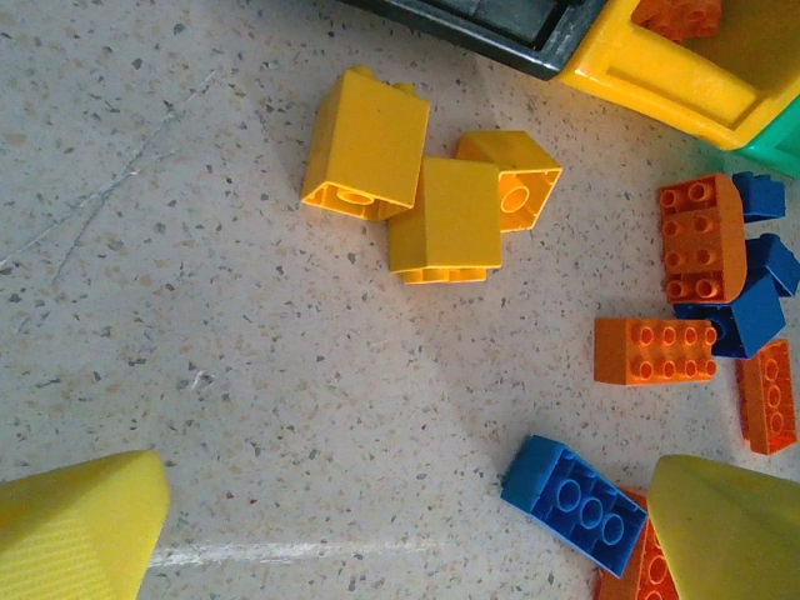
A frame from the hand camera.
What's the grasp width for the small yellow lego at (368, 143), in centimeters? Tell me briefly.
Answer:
3.9 cm
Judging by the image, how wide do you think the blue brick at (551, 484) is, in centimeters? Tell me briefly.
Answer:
Around 3.1 cm, I'd say.
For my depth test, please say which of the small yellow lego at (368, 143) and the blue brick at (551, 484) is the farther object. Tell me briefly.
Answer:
The blue brick is the farther one.
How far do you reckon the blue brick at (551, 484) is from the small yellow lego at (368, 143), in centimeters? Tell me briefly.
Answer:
About 15.4 cm.
